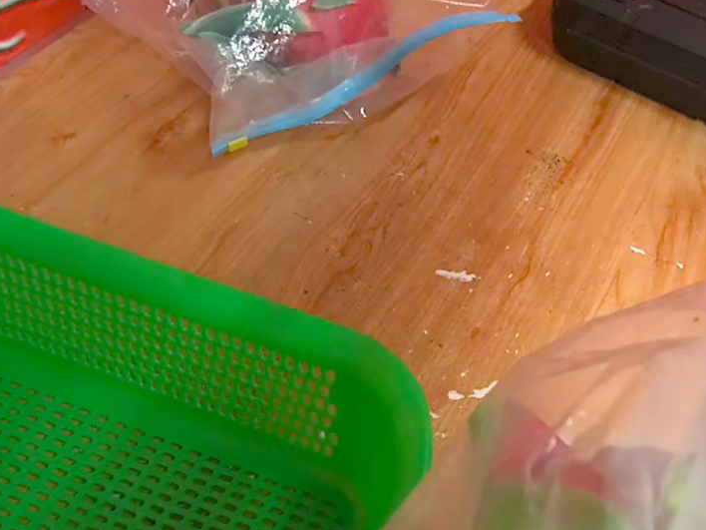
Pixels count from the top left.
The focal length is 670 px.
the spot at pixel (583, 123) depth estimate - 56.3 centimetres
the spot at pixel (364, 317) compared to the spot at pixel (455, 80), nearer - The spot at pixel (364, 317)
straight-line distance the spot at pixel (207, 473) to the spot at pixel (87, 367) - 9.7 centimetres
the spot at pixel (583, 123) distance from the spot at pixel (455, 80) - 12.3 centimetres
